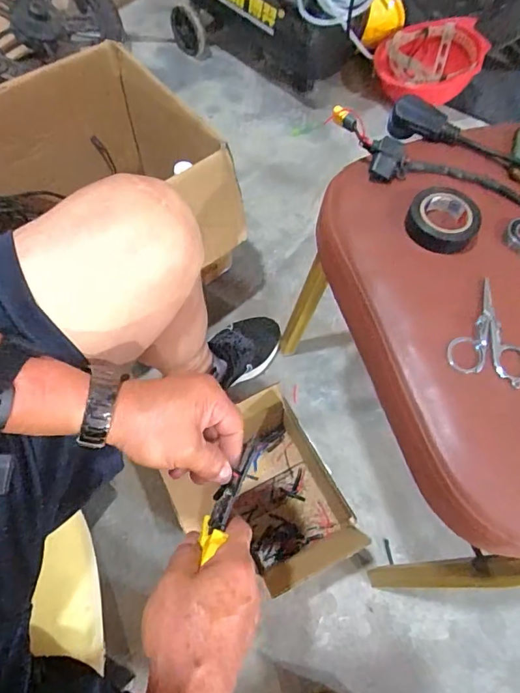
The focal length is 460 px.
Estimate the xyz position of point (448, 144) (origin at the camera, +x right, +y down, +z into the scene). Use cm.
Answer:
(18.8, -20.1, 45.7)

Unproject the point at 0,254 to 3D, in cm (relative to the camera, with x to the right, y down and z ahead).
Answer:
(-19.7, -6.9, 34.7)

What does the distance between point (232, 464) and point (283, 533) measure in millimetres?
387

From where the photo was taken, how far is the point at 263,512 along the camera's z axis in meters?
0.723

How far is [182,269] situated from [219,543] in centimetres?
21.9

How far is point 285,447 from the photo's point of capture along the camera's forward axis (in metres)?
0.772

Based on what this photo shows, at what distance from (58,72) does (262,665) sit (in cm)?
94.2

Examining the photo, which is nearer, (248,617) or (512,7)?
(248,617)

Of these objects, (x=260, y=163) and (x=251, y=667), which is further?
(x=260, y=163)

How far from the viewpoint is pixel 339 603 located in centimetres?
67.4

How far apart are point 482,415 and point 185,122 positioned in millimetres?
619

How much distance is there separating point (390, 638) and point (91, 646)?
433 mm

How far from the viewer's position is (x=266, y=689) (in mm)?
629

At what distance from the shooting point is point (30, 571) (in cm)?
37.1

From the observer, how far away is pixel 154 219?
0.364 meters

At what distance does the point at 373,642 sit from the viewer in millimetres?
657

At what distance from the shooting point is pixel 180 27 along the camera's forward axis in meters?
1.227

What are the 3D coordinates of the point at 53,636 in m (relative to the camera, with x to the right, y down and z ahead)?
(-0.189, 0.265, 0.418)

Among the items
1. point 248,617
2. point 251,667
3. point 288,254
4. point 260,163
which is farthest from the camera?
point 260,163

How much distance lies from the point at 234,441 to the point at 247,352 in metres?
0.398

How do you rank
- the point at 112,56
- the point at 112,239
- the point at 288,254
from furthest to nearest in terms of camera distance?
the point at 288,254
the point at 112,56
the point at 112,239

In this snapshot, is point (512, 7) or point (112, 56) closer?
point (112, 56)

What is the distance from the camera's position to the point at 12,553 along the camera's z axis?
1.181 ft
